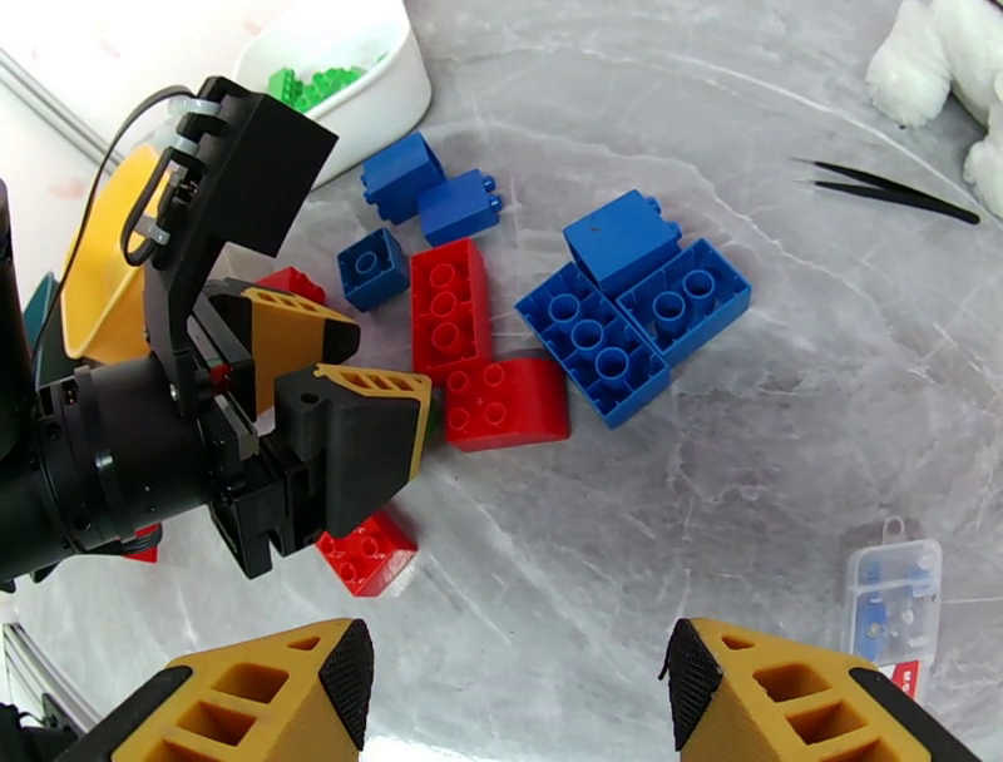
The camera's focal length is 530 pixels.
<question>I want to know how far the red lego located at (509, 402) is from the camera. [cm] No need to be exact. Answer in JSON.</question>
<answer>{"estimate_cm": 21}</answer>
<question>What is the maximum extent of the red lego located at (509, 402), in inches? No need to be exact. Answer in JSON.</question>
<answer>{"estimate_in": 2}</answer>
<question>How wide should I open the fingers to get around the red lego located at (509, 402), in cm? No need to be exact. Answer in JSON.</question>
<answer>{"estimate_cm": 3}</answer>
